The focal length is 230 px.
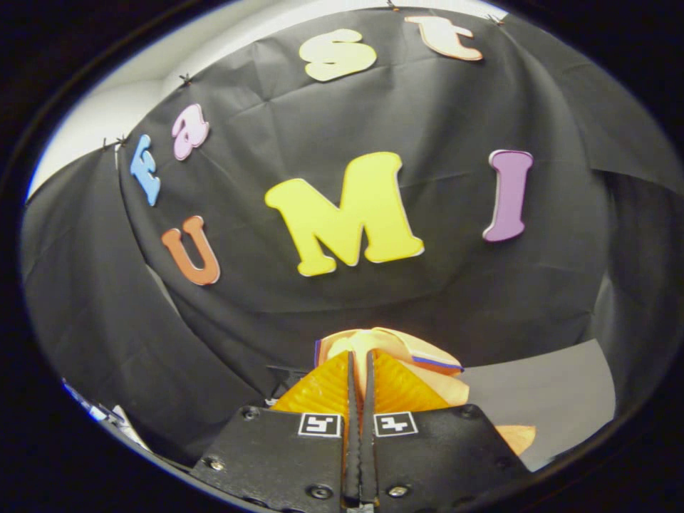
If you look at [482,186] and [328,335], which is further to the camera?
[328,335]

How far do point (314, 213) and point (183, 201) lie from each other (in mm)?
520

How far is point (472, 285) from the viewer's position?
585 mm

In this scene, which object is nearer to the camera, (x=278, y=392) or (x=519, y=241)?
(x=519, y=241)

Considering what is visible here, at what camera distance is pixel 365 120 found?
0.441m

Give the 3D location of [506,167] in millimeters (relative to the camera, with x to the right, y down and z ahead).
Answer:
(395, -254, 410)

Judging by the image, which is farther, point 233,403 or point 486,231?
point 233,403

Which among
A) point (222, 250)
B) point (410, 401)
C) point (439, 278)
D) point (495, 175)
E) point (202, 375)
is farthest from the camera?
point (202, 375)

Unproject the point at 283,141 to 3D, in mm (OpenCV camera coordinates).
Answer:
(-155, -333, 500)

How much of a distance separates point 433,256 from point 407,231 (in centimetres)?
10.8

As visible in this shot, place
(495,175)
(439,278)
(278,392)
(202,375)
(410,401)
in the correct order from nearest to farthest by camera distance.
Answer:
(410,401) → (495,175) → (439,278) → (202,375) → (278,392)

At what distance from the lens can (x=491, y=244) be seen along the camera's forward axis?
517mm

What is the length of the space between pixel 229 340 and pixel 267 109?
1.085m

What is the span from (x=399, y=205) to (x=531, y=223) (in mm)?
384

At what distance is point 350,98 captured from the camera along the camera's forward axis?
1.376 ft

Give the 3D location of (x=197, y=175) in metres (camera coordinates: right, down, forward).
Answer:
(-0.487, -0.304, 0.598)

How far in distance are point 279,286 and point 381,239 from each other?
1.235 ft

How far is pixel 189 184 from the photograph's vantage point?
0.618m

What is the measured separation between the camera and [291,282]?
27.70 inches

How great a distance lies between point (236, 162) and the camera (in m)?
0.552

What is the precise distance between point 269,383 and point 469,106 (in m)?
1.556

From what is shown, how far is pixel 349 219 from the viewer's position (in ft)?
1.840

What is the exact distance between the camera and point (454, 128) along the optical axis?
0.401 m
